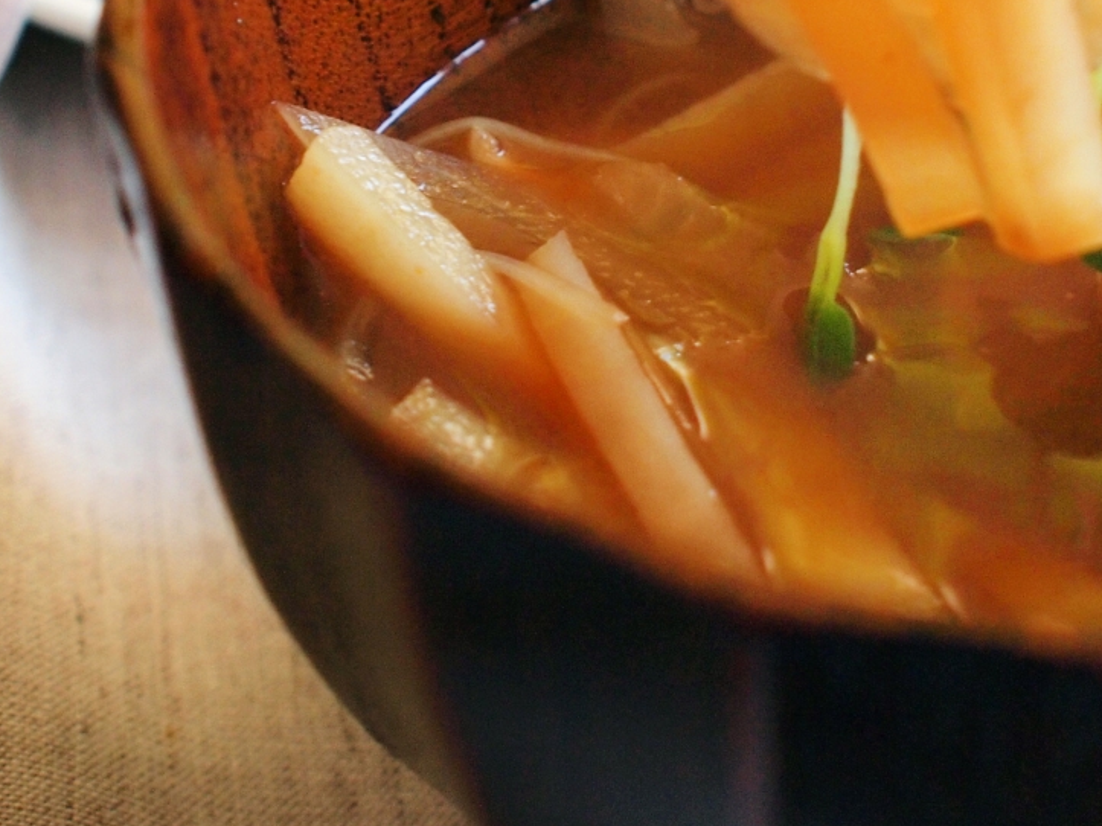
**Question:** Checking: how far is the green sprout near 829,275 from my camera right now? Use inches. Reply in plain English.
**Answer:** About 8.0 inches from the camera.

